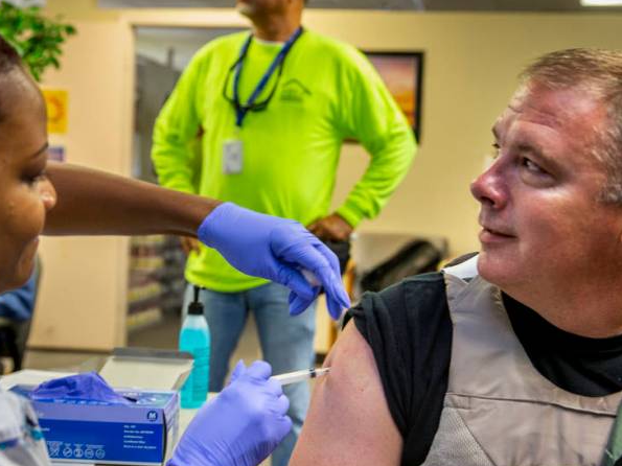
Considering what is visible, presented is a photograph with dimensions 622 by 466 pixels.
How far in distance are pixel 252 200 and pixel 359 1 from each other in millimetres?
6494

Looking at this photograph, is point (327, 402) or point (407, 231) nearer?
point (327, 402)

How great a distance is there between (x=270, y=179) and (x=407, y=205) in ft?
13.5

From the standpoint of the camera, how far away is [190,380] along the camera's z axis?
1868 millimetres

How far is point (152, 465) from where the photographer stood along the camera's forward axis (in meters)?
1.34

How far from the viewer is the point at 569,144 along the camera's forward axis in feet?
3.93

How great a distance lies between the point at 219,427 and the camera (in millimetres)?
1086

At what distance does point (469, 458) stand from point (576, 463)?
135mm

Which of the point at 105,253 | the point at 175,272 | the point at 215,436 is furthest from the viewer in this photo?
the point at 175,272

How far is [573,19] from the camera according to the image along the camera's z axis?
22.4 ft

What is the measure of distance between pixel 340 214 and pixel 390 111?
45cm

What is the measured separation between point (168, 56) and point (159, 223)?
872 cm

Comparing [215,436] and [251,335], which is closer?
[215,436]

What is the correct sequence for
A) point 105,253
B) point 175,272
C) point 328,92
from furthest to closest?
point 175,272, point 105,253, point 328,92

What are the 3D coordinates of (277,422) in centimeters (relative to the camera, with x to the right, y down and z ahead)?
(-4, 24, 116)

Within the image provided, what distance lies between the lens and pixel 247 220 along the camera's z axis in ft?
5.49

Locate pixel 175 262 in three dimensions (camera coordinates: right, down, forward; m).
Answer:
(-1.24, 0.27, 8.25)

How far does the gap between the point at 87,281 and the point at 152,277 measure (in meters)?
0.84

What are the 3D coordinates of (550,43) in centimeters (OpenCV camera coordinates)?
(178, -141, 682)

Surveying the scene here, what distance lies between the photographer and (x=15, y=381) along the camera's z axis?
1.62 metres

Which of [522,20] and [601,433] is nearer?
[601,433]

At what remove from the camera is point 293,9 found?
3.11 m

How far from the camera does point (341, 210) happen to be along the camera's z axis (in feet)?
9.79
